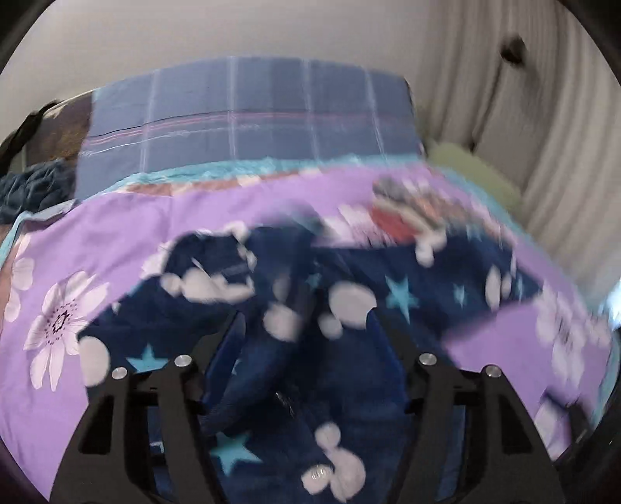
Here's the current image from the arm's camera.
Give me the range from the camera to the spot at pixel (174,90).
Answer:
About 24.6 in from the camera.
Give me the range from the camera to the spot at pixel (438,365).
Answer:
About 2.8 in from the camera.
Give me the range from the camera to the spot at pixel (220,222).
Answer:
About 20.7 in from the camera.
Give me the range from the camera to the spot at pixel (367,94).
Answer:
About 35.8 in from the camera.
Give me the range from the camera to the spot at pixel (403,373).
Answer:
About 2.9 in from the camera.
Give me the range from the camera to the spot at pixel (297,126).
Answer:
About 32.4 in from the camera.
